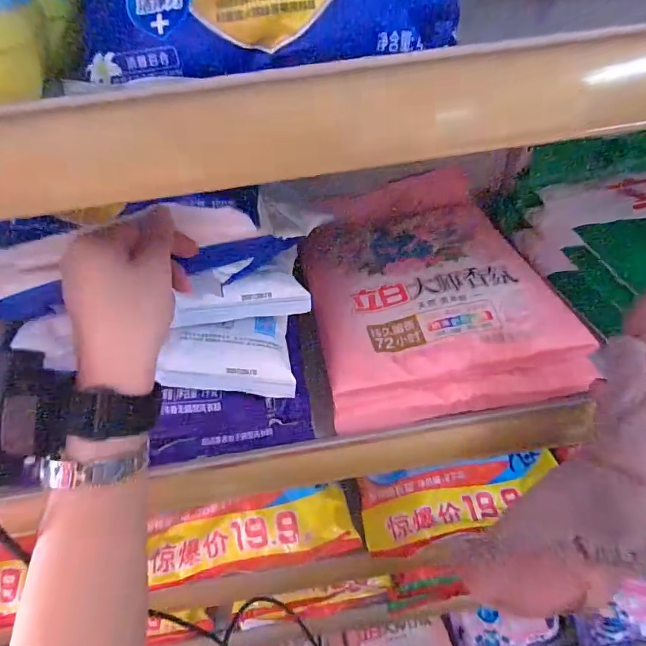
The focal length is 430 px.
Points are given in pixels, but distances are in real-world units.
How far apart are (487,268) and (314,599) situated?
0.620 m

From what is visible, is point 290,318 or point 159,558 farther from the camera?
point 159,558

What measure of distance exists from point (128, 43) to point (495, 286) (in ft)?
1.194

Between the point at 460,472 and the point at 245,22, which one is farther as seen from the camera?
the point at 460,472

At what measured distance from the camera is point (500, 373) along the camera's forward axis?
0.390 metres

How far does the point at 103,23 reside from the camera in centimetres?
21.3

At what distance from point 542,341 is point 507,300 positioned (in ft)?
0.167

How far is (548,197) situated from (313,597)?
2.310 feet

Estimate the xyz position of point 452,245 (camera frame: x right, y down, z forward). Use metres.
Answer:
(0.145, -0.087, 0.477)

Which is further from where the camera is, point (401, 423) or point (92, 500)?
point (401, 423)

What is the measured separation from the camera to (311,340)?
1.297 ft

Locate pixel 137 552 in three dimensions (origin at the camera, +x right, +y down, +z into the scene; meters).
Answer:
(-0.114, 0.141, 0.262)

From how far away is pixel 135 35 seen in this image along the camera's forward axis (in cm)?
21.3

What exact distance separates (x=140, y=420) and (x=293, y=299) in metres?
0.196

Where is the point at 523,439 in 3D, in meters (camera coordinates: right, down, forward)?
(0.176, 0.102, 0.373)

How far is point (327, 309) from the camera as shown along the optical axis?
423 millimetres

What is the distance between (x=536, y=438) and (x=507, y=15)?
0.450 meters

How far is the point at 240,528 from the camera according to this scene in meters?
0.522

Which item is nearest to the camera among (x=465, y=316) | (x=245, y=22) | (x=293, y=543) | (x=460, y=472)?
(x=245, y=22)

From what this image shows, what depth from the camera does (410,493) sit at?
0.591 metres

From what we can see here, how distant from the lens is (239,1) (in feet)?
0.660

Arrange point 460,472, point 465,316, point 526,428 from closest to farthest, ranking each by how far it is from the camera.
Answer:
point 526,428 → point 465,316 → point 460,472

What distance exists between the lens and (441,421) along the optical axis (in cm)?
38.1
